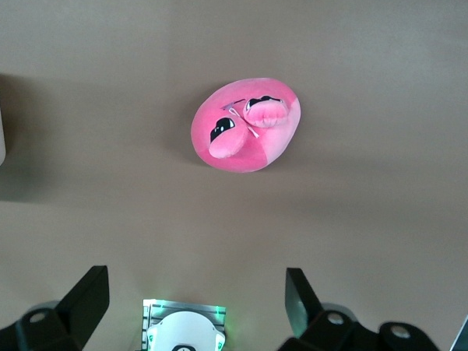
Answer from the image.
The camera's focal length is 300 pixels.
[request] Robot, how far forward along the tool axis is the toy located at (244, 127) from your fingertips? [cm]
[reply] It's 23.3 cm.
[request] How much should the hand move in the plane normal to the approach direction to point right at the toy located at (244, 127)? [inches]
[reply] You'd move 1.7 in to the right and 3.2 in up.
